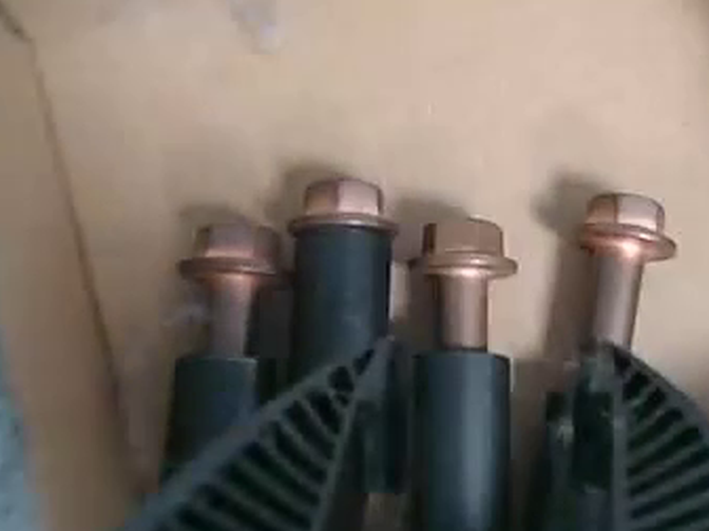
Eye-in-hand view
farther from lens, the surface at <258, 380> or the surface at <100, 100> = surface at <100, 100>
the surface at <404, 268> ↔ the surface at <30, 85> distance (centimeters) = 8.2
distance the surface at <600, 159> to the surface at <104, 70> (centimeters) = 10.6
